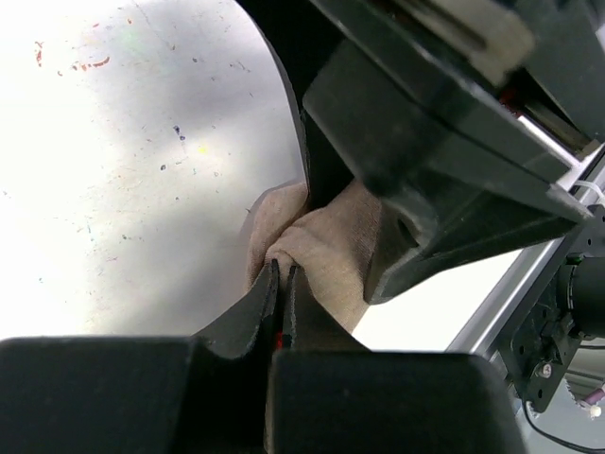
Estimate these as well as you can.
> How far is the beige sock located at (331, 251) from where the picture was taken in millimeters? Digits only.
147
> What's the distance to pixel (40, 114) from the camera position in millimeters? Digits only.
126
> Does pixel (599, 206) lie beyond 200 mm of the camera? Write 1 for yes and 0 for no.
1
